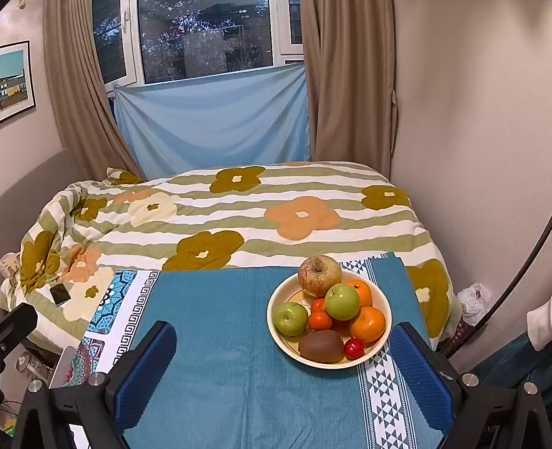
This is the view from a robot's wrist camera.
> How big is the depth gap between the wall near (467,134) and the cream bowl near (282,344)?
[A] 84.0 centimetres
[B] 184.2 centimetres
[C] 17.4 centimetres
[D] 38.3 centimetres
[D]
> Is the camera closer to the flowered quilt near (239,217) than to the reddish apple near (319,275)?
[A] Yes
[B] No
[B]
> How far away does the blue tablecloth near (231,383) sit from the point where this was shot?
[A] 31.4 centimetres
[B] 17.1 centimetres
[A]
> How far is the brown kiwi near (321,346) from where the picture was taken?
[A] 96.5 centimetres
[B] 55.4 centimetres
[C] 31.9 centimetres
[D] 167.9 centimetres
[C]
> Distance between the flowered quilt near (239,217) and the wall near (467,134) please
[A] 48.5 centimetres
[B] 68.4 centimetres
[C] 96.5 centimetres
[C]
> Taking the spot at (317,203) as the closer one, how much farther is the spot at (359,96)?
[A] 7.1 centimetres
[B] 14.1 centimetres
[C] 56.7 centimetres
[D] 28.3 centimetres
[D]
> distance camera the small red fruit near (354,348)
[A] 16.3 centimetres
[B] 31.6 centimetres
[B]
> Guess how far the spot at (274,267) is from the lens.
[A] 51.4 centimetres
[B] 32.9 centimetres
[C] 80.3 centimetres
[A]
